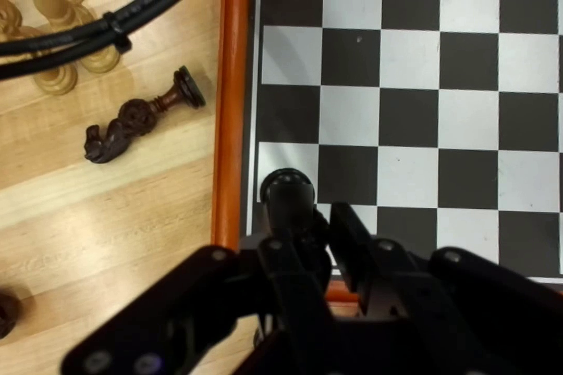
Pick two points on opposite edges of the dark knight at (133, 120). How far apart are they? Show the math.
Actual span ≈ 8.9 cm
Edge pixels: (84, 149), (196, 84)
Apparent span = sqrt((196 - 84)^2 + (149 - 84)^2) = 129 px
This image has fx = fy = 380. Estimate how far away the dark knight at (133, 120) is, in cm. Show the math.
Distance = focal length * actual span / apparent span = 380 * 8.9 / 129 = 26.2 cm
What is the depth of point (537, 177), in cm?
25.2
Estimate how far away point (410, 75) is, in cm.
25.7
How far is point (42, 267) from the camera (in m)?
0.275
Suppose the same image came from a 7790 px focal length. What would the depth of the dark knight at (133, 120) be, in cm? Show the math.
Distance = focal length * actual span / apparent span = 7790 * 8.9 / 129 = 537.4 cm
